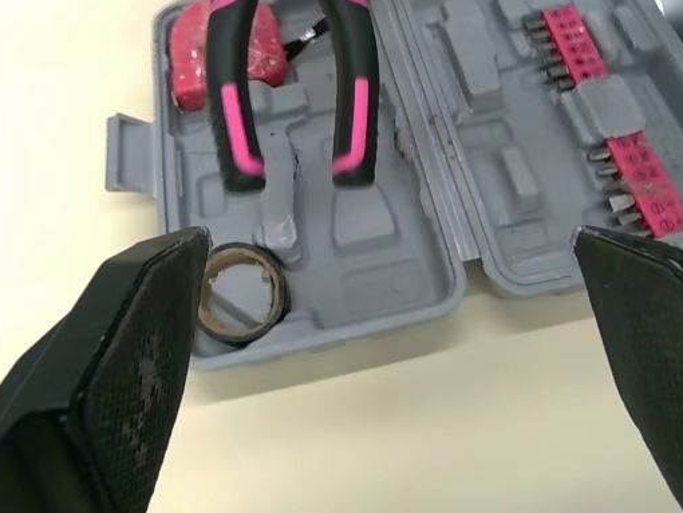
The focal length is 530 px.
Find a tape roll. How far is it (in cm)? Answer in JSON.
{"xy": [231, 255], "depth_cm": 22.1}
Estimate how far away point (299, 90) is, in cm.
25.8
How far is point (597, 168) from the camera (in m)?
0.23
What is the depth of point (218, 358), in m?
0.20
